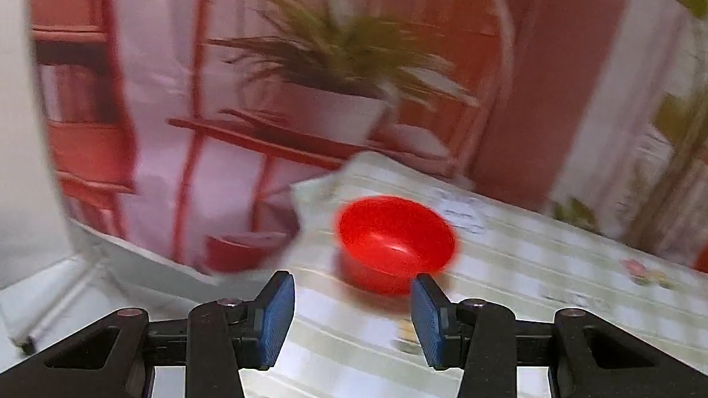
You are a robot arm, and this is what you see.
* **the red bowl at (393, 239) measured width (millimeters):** 113
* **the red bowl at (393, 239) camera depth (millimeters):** 468
